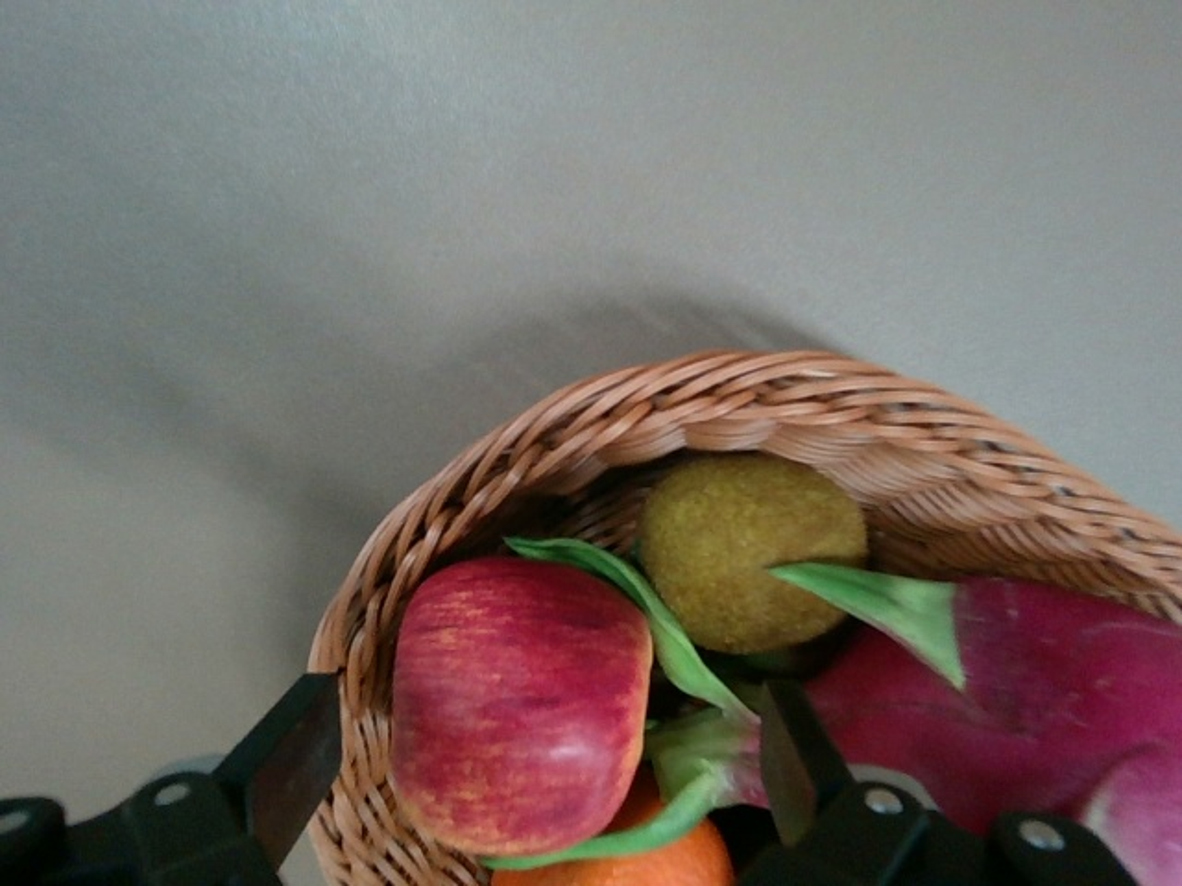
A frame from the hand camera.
[request] The apple — how wide is it in reality? Give it in cm. Tell me briefly.
[reply] Something like 5.9 cm.
[request] Range to the apple? Give it in cm. Tell me briefly.
[reply] 15.7 cm, roughly.
